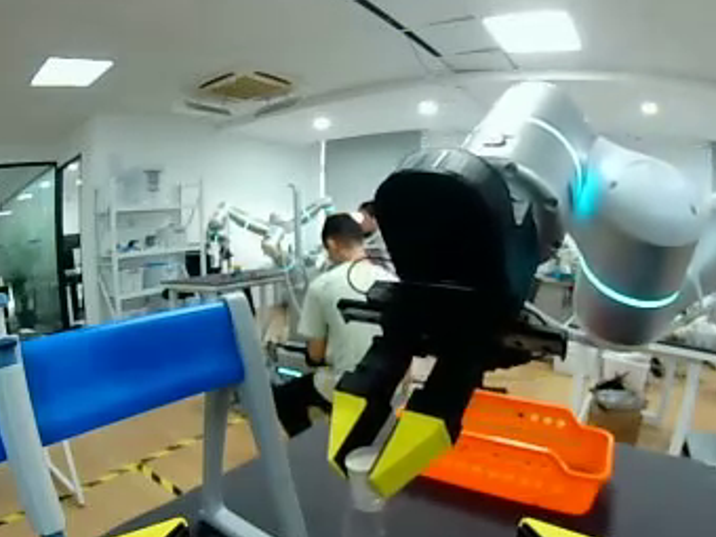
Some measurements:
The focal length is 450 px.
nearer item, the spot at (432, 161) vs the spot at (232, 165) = the spot at (432, 161)
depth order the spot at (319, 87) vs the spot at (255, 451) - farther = the spot at (319, 87)
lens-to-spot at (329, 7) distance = 2.62 m
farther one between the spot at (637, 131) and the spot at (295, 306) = the spot at (637, 131)
